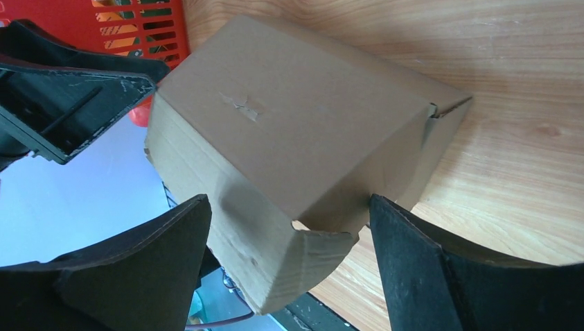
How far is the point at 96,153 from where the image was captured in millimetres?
666

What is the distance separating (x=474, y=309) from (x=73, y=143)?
9.91 inches

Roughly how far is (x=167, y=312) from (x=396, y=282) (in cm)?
8.1

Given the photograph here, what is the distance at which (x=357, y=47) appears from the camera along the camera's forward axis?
0.730 ft

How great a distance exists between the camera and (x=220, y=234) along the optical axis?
0.165m

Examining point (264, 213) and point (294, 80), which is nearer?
point (264, 213)

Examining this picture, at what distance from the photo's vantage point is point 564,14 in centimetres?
13.7

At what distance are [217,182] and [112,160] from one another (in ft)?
2.161

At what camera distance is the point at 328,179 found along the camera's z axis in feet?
0.417

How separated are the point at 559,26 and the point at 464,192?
103mm

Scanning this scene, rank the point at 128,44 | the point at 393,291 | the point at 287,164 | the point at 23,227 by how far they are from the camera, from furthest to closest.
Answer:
1. the point at 23,227
2. the point at 128,44
3. the point at 287,164
4. the point at 393,291

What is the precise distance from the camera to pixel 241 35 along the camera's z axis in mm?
211

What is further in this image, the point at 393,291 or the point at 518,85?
the point at 518,85

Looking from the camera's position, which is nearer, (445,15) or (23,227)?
(445,15)

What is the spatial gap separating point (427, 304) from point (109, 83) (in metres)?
0.228

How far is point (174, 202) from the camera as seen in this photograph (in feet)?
2.594

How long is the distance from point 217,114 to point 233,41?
0.071 metres

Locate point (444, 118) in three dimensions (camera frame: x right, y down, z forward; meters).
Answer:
(0.079, -0.024, 0.154)

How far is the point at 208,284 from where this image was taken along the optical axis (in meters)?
0.793

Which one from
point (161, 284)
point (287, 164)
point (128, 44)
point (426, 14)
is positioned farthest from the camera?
point (128, 44)

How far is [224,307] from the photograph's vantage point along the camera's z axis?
0.751 m

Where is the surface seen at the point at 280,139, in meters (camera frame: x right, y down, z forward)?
(-0.005, -0.013, 0.146)

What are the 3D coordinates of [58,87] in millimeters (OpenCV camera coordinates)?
(-159, -53, 198)
